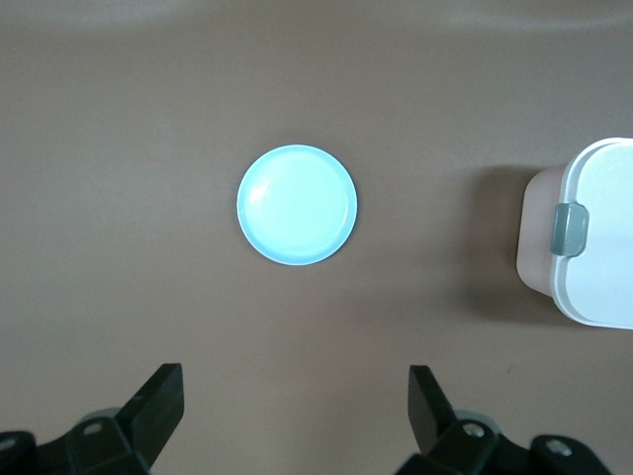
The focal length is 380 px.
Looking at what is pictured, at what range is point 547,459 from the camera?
3.62 inches

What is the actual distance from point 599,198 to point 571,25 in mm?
325

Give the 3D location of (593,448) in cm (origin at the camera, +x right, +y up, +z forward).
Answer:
(47.4, -35.8, 65.9)

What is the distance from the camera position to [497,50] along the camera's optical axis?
1.980ft

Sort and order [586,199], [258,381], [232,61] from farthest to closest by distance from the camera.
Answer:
[258,381], [232,61], [586,199]

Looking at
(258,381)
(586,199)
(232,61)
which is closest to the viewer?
(586,199)

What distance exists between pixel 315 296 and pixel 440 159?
299 mm

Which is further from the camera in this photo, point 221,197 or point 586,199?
point 221,197

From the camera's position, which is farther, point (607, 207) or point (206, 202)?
point (206, 202)

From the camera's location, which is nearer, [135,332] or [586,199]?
[586,199]

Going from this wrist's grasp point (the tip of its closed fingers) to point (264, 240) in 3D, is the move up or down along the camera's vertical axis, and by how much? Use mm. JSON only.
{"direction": "up", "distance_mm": 63}

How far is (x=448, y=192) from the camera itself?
2.027ft

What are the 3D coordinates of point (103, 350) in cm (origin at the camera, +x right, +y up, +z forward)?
(-35.3, -17.8, 62.0)

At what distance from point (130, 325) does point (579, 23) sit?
2.840 ft

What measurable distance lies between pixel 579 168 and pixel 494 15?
11.86 inches

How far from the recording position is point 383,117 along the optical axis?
1.988 ft

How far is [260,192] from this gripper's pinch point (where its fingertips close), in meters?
0.464

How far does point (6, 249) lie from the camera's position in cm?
60.3

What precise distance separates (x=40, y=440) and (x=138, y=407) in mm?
709

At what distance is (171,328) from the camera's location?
0.621m

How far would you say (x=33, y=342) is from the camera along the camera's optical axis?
0.615m

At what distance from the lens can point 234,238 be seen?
2.012 feet

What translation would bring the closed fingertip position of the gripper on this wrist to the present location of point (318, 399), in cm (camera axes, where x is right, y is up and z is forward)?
(0.9, -20.0, 47.3)

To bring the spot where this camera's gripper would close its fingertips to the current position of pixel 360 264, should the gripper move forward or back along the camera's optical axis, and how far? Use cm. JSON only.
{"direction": "forward", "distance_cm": 45.8}

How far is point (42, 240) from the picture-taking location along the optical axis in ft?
1.982

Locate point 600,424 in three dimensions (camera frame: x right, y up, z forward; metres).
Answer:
(0.484, -0.314, 0.656)

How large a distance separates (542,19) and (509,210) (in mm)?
305
